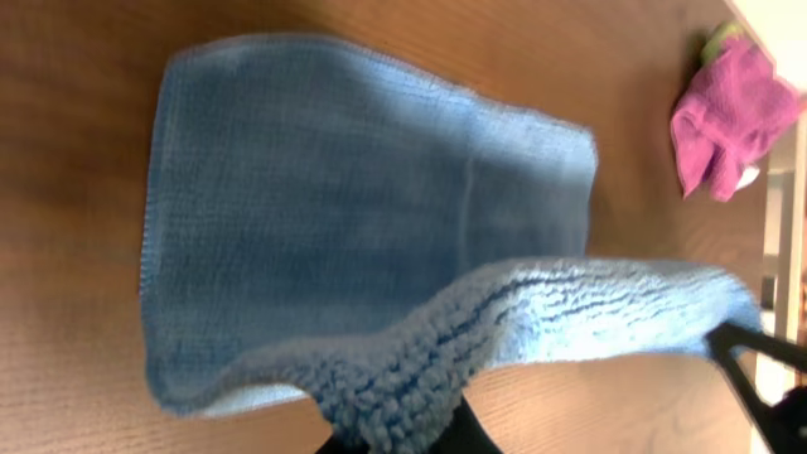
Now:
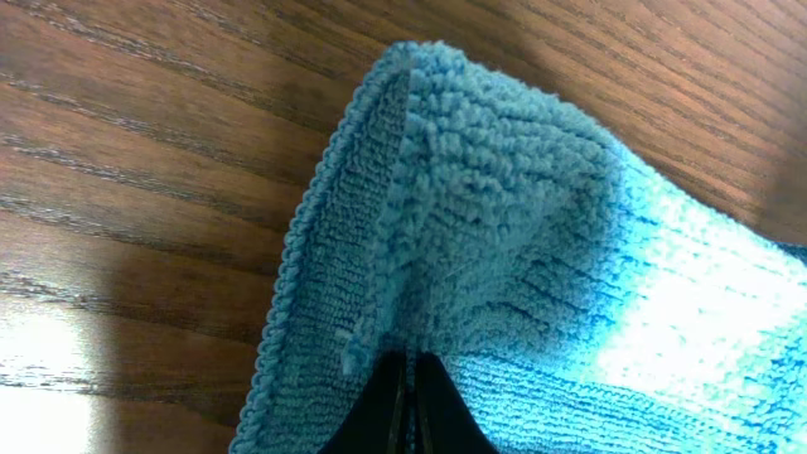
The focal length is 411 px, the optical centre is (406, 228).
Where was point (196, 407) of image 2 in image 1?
[91, 254]
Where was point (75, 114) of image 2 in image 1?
out of view
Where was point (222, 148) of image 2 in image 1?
[85, 93]
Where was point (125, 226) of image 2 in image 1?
[25, 141]
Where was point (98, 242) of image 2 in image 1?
[8, 151]
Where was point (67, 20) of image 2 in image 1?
out of view
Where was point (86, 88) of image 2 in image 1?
out of view
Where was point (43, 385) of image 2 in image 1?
out of view
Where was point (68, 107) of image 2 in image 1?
out of view
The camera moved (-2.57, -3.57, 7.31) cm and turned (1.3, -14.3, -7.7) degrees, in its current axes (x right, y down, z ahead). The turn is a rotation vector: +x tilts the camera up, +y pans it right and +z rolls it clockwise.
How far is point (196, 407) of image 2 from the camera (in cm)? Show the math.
Same point in image 1: (91, 254)
Lens distortion: small
Without the rotation = (91, 254) rotated by (-1.3, 14.3, 7.7) degrees = (229, 229)
Disparity in y = 229 - 407 = -178 px
Pixels from centre = 229 - 228 = 1 px
Depth = (focal length · move down - pixels from centre · move ahead) / disparity = (411 · (-3.57) - 1 · 7.31) / (-178) = (-1467.27 - 7.31) / (-178) = -1474.58 / (-178) = 8.3 cm
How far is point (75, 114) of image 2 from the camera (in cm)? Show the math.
Same point in image 1: out of view, so can't triangulate
Depth by eye ≈ 6.9 cm
